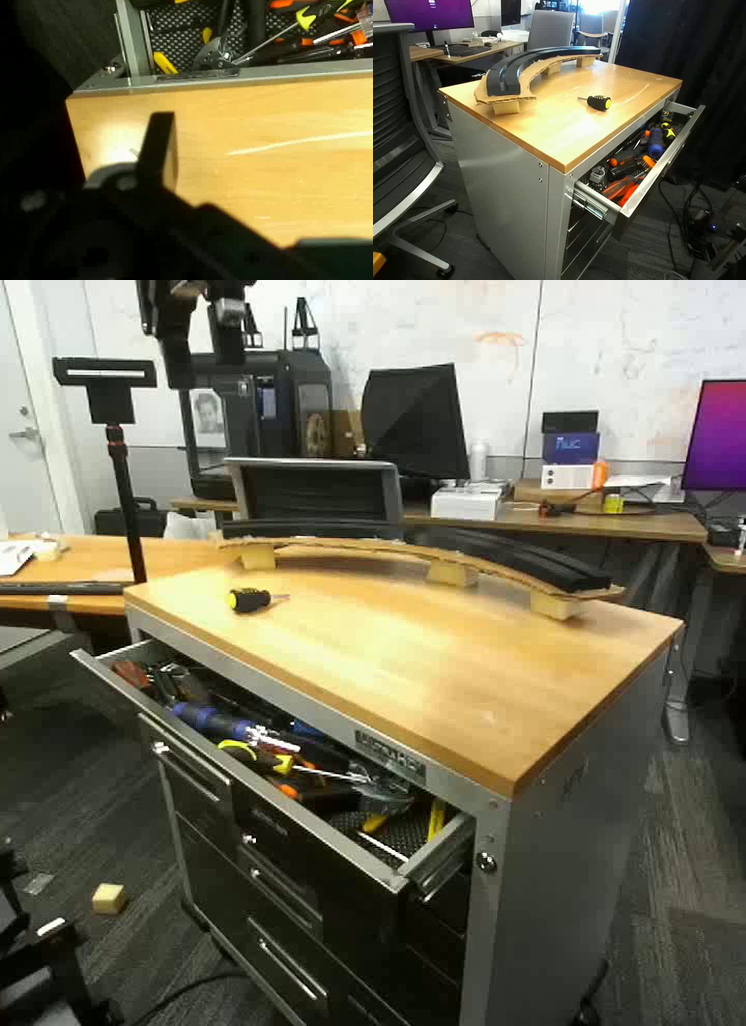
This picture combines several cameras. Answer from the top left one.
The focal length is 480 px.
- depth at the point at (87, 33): 1.586 metres.
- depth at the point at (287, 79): 0.530 metres.
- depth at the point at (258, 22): 0.572 metres.
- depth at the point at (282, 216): 0.589 metres.
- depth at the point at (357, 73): 0.509 metres.
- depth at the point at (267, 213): 0.592 metres.
